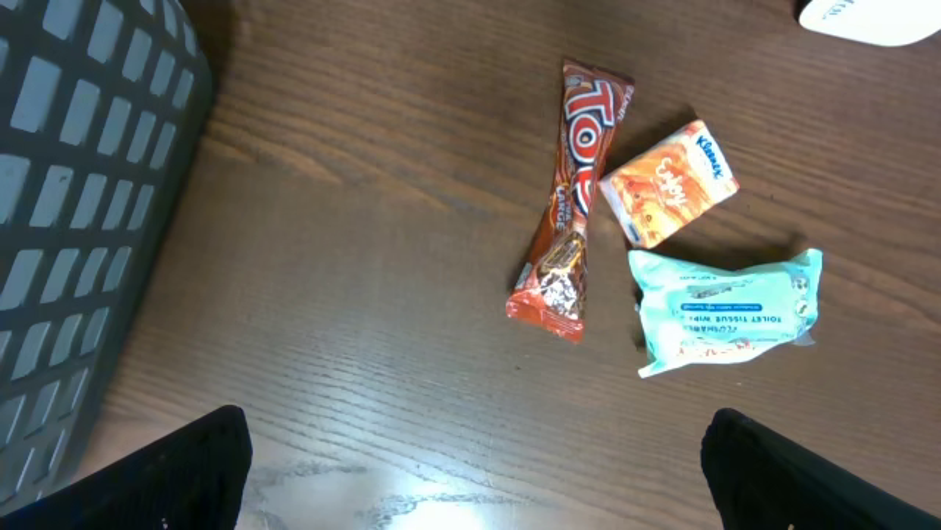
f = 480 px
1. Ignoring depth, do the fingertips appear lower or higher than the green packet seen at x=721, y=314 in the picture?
lower
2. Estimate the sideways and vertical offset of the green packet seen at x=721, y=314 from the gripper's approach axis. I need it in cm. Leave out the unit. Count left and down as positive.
[-15, 8]
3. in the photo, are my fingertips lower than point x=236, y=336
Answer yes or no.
yes
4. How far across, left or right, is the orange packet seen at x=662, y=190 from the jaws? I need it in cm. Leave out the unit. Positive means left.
-12
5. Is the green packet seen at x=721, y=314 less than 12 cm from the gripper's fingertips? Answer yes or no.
no
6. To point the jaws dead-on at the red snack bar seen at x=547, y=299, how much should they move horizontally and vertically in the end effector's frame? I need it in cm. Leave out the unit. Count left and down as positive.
[-5, 8]
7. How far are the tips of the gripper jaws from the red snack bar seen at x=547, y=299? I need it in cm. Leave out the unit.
21
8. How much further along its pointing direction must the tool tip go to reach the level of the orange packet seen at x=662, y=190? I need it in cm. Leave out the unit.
22
